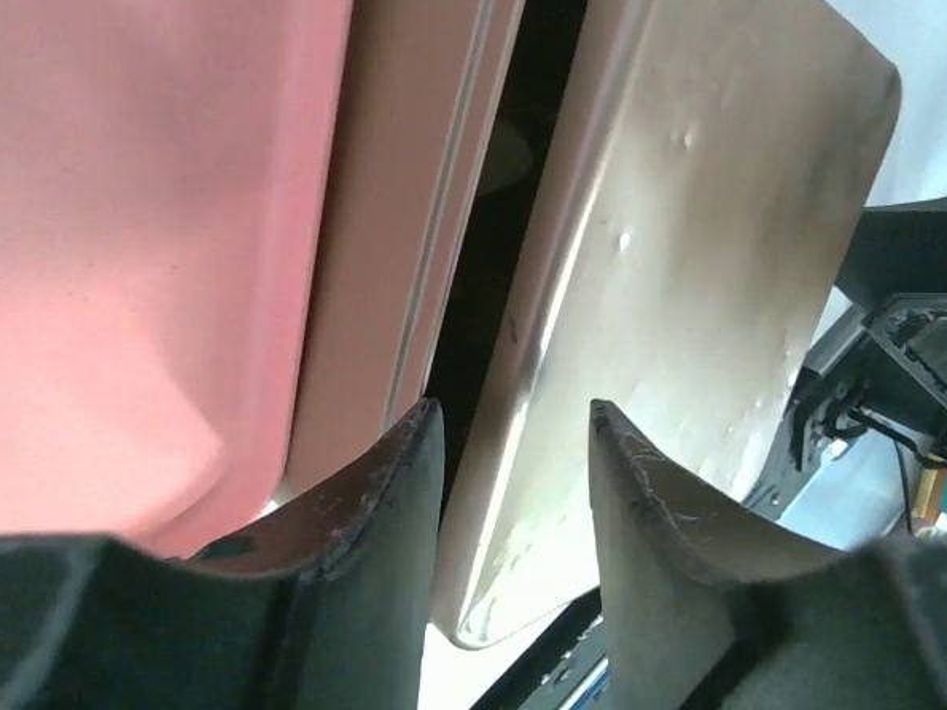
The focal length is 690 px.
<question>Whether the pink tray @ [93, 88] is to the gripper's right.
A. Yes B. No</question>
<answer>B. No</answer>
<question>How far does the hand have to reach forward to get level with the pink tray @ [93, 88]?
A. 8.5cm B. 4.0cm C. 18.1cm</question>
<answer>B. 4.0cm</answer>
